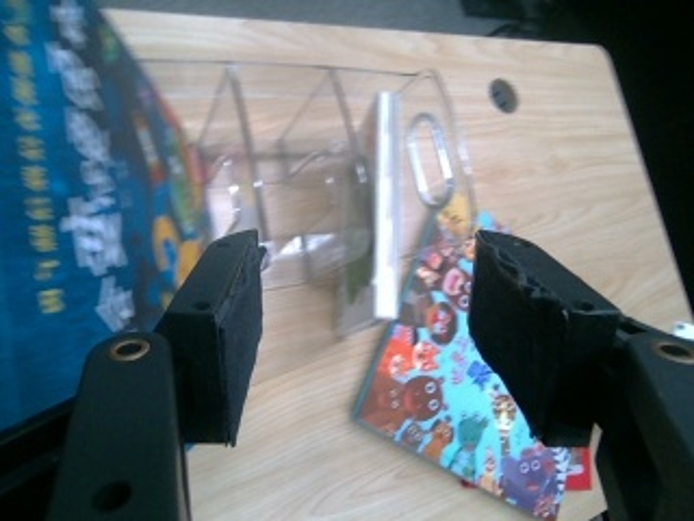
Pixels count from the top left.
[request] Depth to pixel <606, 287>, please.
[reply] Close to 0.639 metres.
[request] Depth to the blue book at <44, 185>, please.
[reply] Close to 0.140 metres.
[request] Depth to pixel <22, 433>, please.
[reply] Close to 0.062 metres.
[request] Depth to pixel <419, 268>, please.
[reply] Close to 0.481 metres.
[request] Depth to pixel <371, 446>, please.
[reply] Close to 0.440 metres.
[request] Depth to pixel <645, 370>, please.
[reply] Close to 0.068 metres.
